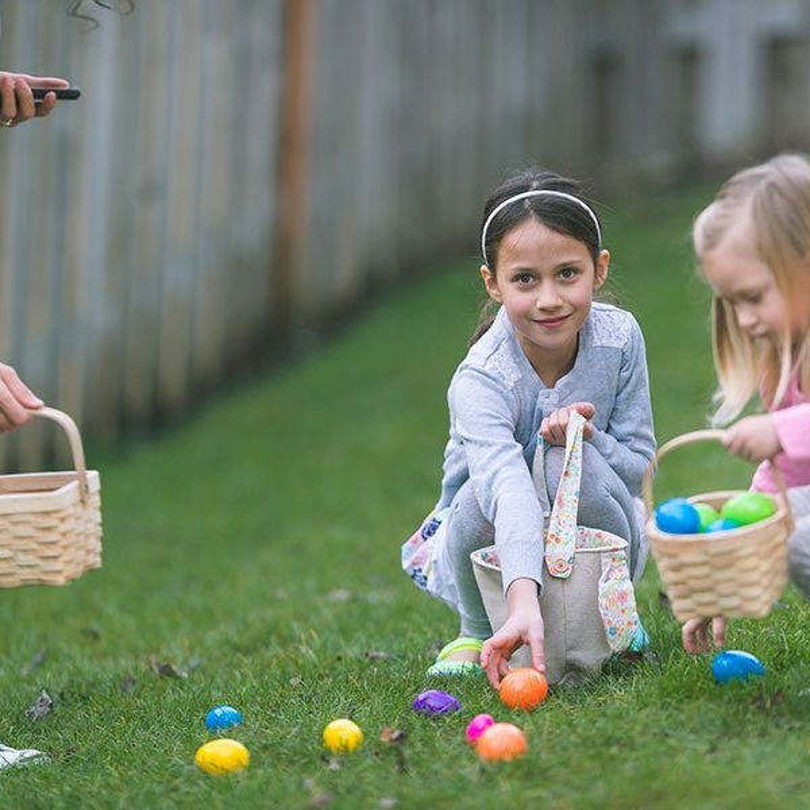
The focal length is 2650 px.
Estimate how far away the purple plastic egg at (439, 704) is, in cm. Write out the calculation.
Edge pixels: (412, 704), (460, 704)
True size ≈ 11.1 cm
Size in pixels = 460 - 412 = 48 px
Depth = focal length · true size / size in pixels = 2650 · 11.1 / 48 = 612.8 cm
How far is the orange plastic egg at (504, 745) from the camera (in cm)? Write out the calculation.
Edge pixels: (475, 745), (527, 745)
True size ≈ 10.5 cm
Size in pixels = 527 - 475 = 52 px
Depth = focal length · true size / size in pixels = 2650 · 10.5 / 52 = 535.1 cm
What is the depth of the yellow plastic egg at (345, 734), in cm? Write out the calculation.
Edge pixels: (322, 736), (363, 736)
True size ≈ 8.8 cm
Size in pixels = 363 - 322 = 41 px
Depth = focal length · true size / size in pixels = 2650 · 8.8 / 41 = 568.8 cm
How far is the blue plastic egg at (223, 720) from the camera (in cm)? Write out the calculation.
Edge pixels: (204, 719), (242, 719)
True size ≈ 9.1 cm
Size in pixels = 242 - 204 = 38 px
Depth = focal length · true size / size in pixels = 2650 · 9.1 / 38 = 634.6 cm
